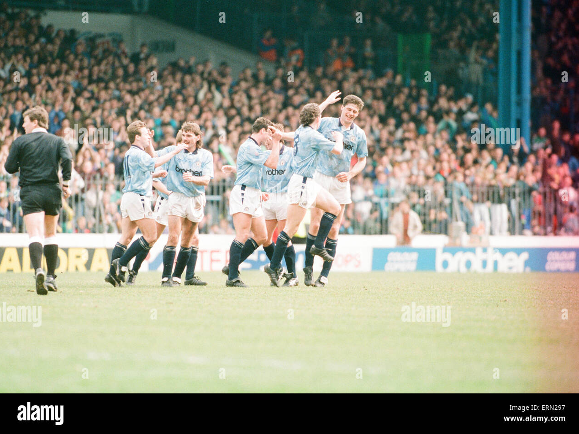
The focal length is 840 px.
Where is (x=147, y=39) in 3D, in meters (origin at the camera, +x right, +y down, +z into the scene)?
(-4.15, -5.19, 24.73)

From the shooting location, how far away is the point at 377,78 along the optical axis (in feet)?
83.7

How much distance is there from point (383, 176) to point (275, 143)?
9.29 meters

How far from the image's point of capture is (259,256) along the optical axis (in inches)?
724

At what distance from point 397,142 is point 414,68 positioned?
14.4 feet

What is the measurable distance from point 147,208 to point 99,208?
244 inches

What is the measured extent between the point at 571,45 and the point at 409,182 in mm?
10697

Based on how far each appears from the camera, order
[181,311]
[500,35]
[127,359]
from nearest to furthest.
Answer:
[127,359] < [181,311] < [500,35]

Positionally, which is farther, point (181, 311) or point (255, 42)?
point (255, 42)

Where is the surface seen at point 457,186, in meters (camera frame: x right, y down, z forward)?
(3.93, -0.70, 19.68)

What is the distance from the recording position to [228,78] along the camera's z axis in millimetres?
22707

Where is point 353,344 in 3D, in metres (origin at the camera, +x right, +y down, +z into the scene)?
(0.51, 1.01, 6.65)

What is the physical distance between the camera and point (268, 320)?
7.93 m

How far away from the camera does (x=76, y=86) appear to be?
20.6m

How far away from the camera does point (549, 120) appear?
25233 mm

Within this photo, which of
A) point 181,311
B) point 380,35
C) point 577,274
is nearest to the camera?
point 181,311

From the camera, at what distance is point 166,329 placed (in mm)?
7287

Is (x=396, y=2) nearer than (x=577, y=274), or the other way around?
(x=577, y=274)

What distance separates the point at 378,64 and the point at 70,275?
14239 millimetres

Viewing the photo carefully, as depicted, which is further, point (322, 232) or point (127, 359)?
point (322, 232)

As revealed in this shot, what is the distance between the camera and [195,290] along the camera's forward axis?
11.1 meters

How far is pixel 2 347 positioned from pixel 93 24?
18893mm

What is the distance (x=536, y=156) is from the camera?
75.4 feet
